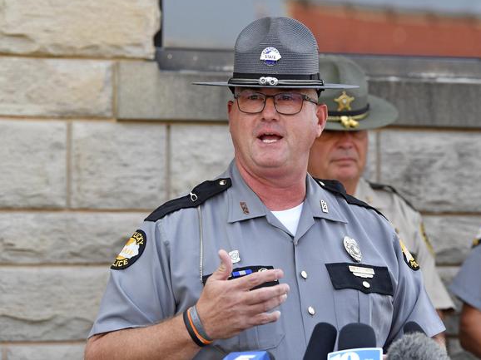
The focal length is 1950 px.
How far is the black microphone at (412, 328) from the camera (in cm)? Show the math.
Edge pixels: (402, 330), (423, 330)
True size across the view ≈ 6.2 cm
Size in pixels = 423 − 402 = 21 px
Depth = focal length × true size / size in pixels = 1950 × 6.2 / 21 = 575.7 cm
